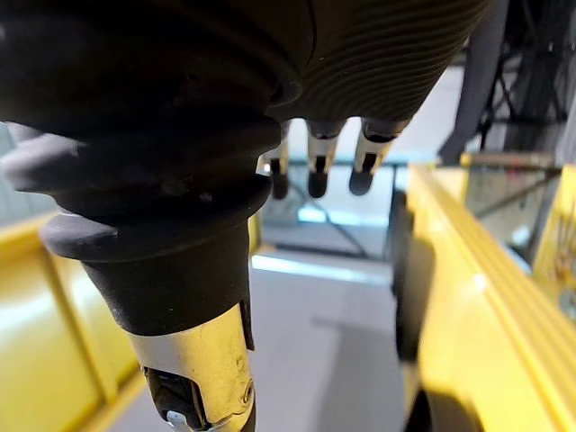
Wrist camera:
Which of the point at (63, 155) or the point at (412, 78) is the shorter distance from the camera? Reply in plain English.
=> Measured from the camera, the closer of the point at (63, 155) and the point at (412, 78) is the point at (63, 155).
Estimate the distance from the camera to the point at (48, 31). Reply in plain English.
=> The point at (48, 31) is at a depth of 0.038 m.
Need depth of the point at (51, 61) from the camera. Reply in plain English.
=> Measured from the camera, the point at (51, 61) is 0.039 m away.
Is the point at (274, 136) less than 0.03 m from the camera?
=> no
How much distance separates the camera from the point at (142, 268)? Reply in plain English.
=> The camera sees the point at (142, 268) at a depth of 0.063 m.
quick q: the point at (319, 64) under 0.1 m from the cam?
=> yes
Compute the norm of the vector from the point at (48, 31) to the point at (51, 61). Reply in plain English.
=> The distance of the point at (48, 31) from the point at (51, 61) is about 0.004 m.
